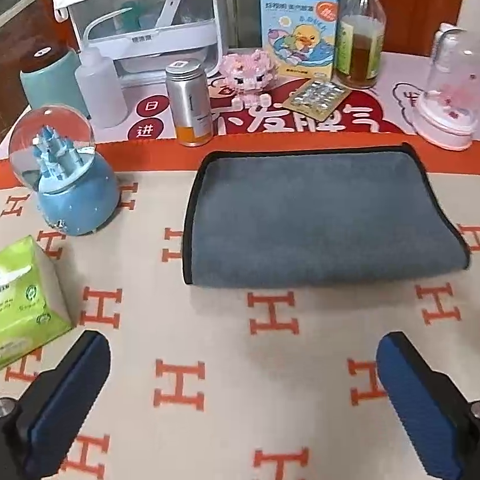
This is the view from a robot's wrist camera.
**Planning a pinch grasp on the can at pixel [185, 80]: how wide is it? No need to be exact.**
50mm

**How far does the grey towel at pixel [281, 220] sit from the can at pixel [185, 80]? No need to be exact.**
205mm

